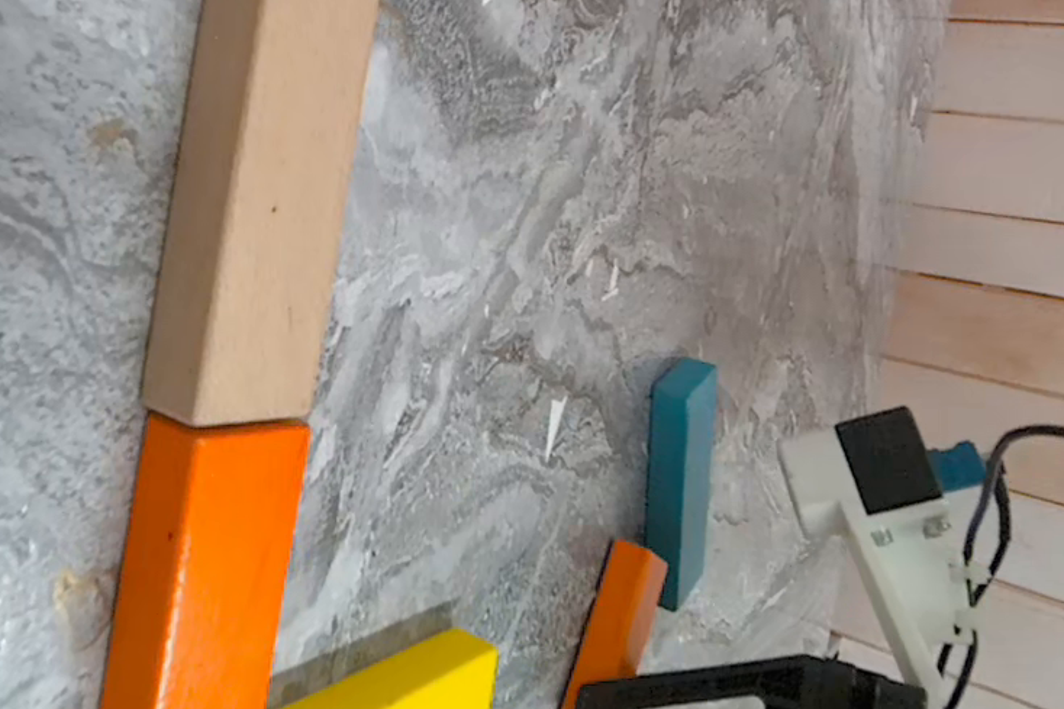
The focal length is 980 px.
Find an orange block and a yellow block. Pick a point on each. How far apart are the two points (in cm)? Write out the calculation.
Orange block: at (221, 480), depth ≈ 16.8 cm
Yellow block: at (424, 692), depth ≈ 23.3 cm
Gap across the image ≈ 7.3 cm
Depth gap = 23.3 - 16.8 = 6.5 cm
Straight-line distance = √(gap across the image² + depth gap²) = √(7.3² + 6.5²) = 9.8 cm
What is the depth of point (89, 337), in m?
0.158
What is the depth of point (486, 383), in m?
0.263
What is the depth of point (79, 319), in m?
0.157
